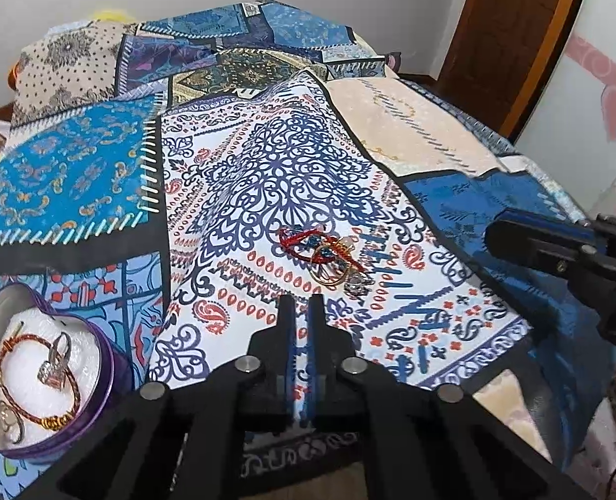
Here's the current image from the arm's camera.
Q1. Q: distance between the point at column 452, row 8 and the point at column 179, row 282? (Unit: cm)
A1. 235.9 cm

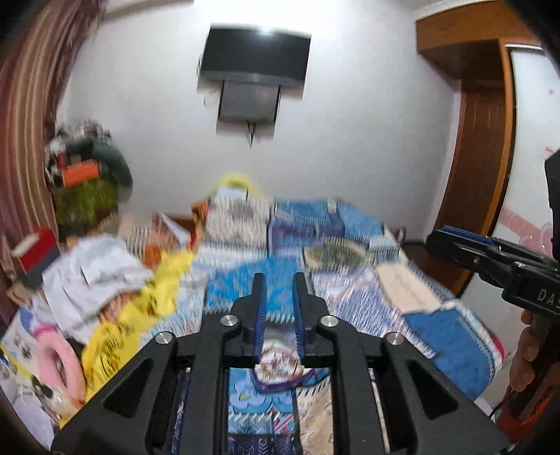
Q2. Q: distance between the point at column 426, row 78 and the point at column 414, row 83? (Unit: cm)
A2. 20.2 cm

